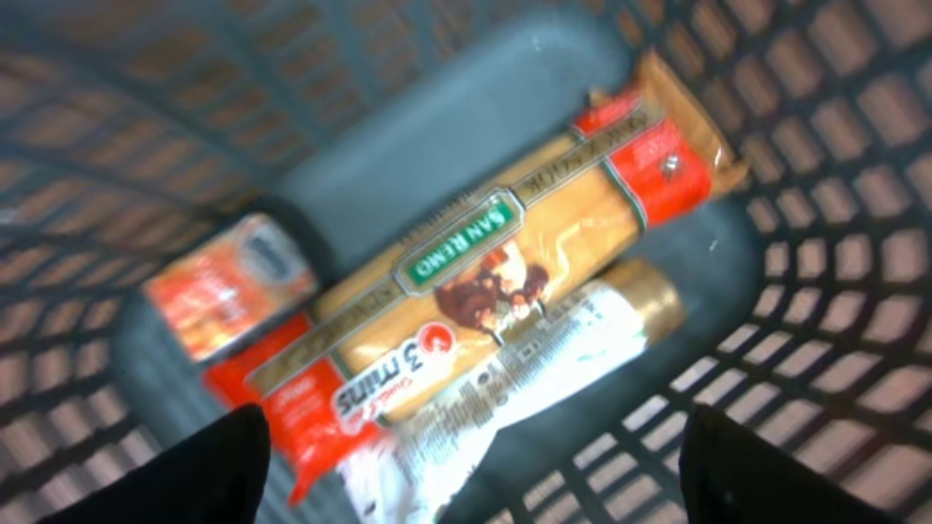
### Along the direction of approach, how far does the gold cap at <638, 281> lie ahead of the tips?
~6.1 inches

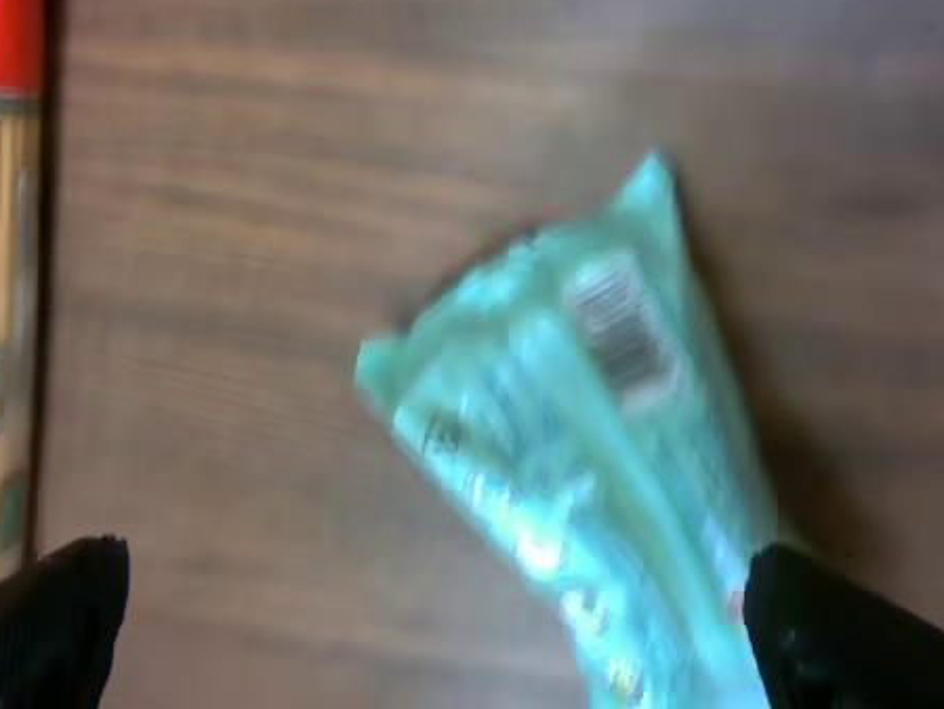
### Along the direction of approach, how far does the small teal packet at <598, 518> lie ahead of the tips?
~1.9 inches

